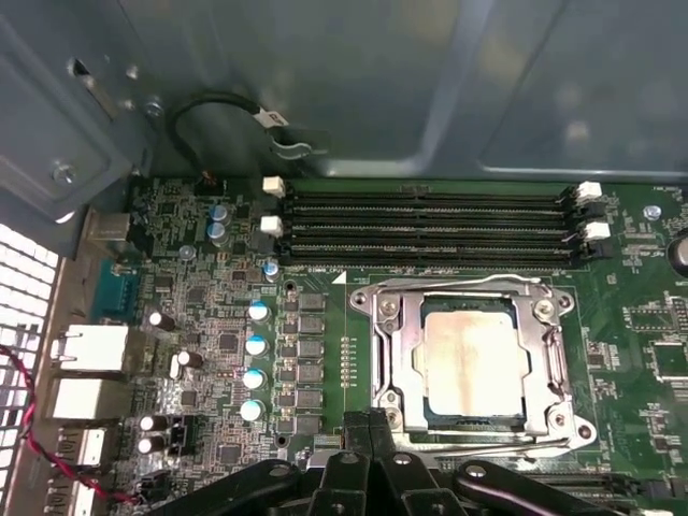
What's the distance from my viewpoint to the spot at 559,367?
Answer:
approximately 181 mm
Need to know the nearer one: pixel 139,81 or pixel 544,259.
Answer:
pixel 139,81
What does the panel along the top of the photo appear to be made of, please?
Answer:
It appears to be made of grey sheet metal.
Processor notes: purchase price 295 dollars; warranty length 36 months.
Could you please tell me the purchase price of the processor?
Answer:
The processor's purchase price is 295 dollars.
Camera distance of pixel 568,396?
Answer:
approximately 177 mm
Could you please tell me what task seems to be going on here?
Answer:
The robot seems to be working on the inside of a computer, perhaps assembling or servicing its motherboard.
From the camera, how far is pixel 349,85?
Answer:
approximately 160 mm
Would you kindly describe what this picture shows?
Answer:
The picture shows a green motherboard inside a grey metal case, with a processor in a metal socket frame, black memory slots with white latches, ports along the left side, and a black gripper at the bottom edge.
